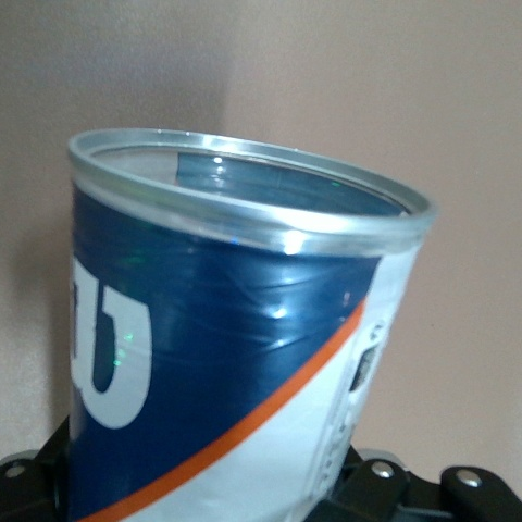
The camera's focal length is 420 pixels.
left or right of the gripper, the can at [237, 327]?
right
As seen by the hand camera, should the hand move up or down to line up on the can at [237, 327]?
up
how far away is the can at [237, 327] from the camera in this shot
8.5 cm
